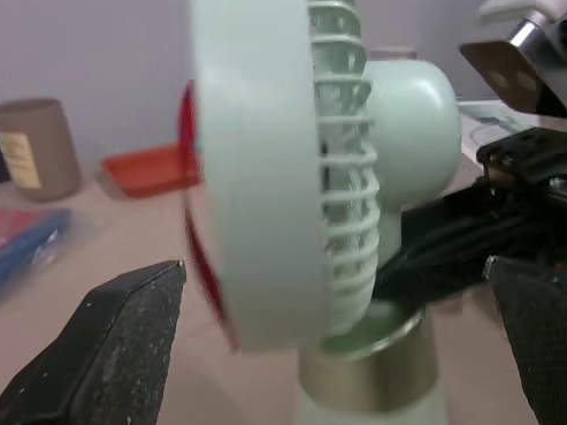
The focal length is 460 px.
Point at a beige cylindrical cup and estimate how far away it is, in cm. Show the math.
Position in the image: (32, 130)
Opposite edges: (4, 159), (70, 137)
Size in the image = √((70 - 4)² + (159 - 137)²) = 70 px
Actual size ≈ 7.1 cm
Distance from the camera = focal length · actual size / size in the image = 460 · 7.1 / 70 = 46.7 cm
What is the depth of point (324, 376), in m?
0.195
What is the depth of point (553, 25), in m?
0.147
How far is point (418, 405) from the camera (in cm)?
19.9
